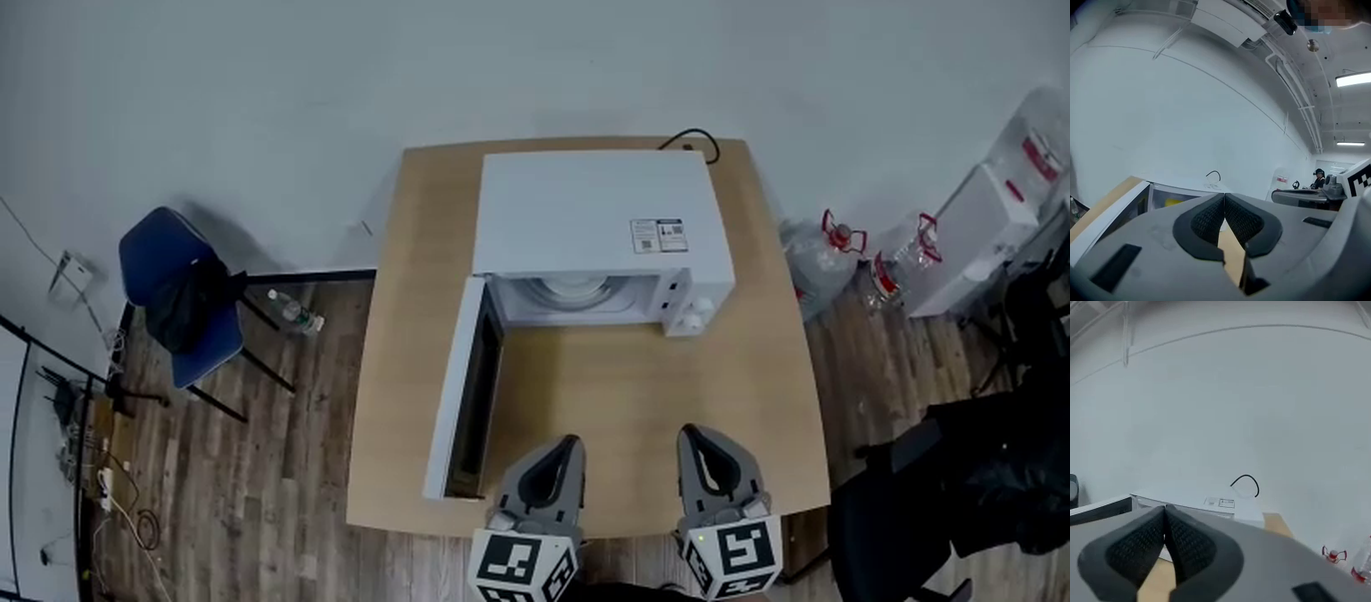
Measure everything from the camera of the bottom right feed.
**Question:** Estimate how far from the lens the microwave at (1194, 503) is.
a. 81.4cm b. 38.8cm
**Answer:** b

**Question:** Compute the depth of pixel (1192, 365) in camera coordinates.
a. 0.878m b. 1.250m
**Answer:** a

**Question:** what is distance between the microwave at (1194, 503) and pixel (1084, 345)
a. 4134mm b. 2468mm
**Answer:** b

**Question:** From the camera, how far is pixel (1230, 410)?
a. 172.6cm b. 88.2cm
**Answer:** b

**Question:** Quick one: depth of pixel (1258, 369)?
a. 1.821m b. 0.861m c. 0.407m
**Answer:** b

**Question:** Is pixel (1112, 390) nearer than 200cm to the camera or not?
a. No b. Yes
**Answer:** b

